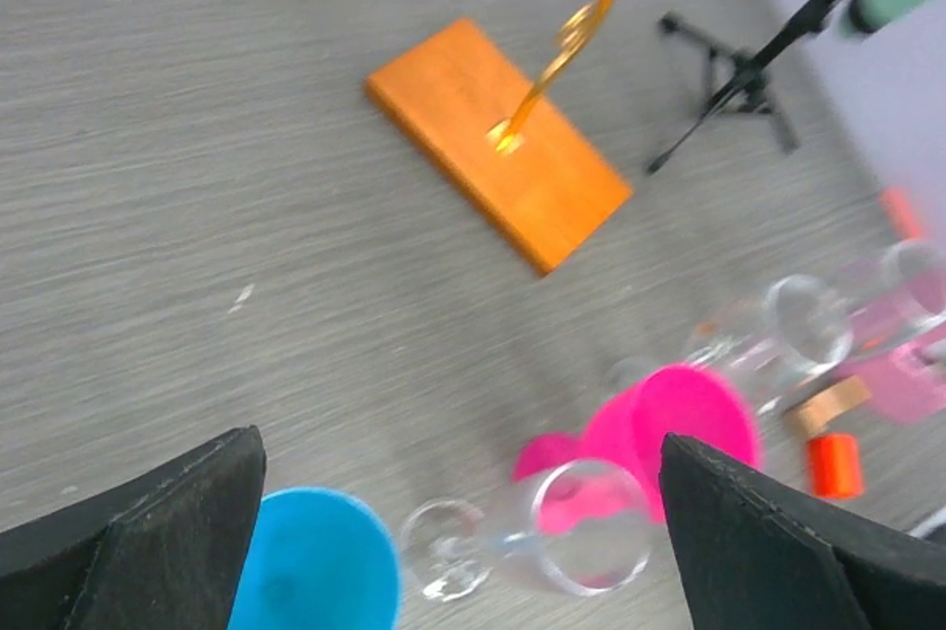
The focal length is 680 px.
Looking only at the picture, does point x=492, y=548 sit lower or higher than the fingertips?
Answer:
Lower.
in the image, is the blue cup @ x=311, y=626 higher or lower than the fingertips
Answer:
Lower.
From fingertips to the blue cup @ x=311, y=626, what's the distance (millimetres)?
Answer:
Roughly 260 millimetres.
